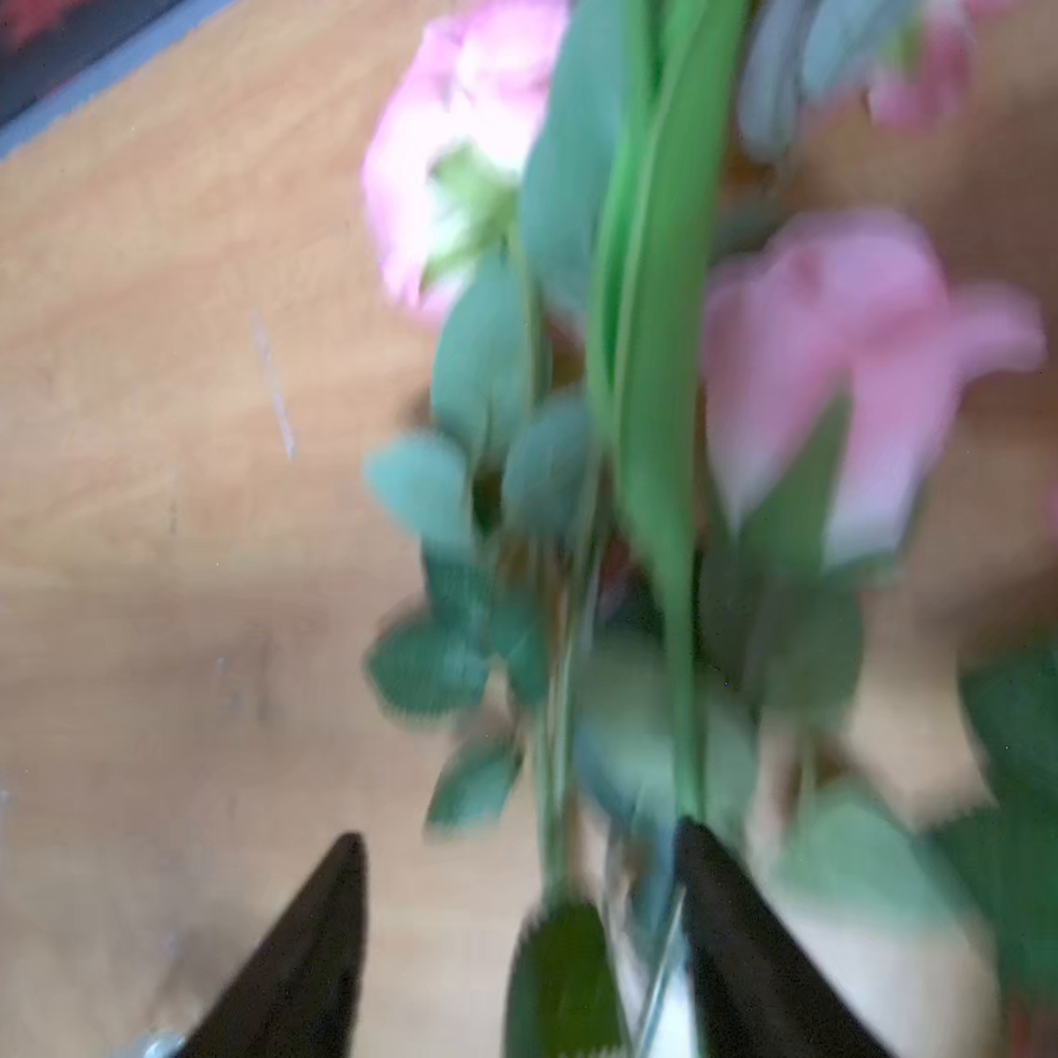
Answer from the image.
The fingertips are 0.067 metres off the work surface.
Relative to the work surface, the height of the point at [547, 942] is 0.033 metres.
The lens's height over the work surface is 0.156 metres.
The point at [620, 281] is 0.062 metres above the work surface.
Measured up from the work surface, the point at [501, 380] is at 0.021 metres.
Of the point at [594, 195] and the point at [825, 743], the point at [594, 195] is higher.
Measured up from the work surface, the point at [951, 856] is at 0.032 metres.
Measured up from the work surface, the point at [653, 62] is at 0.067 metres.
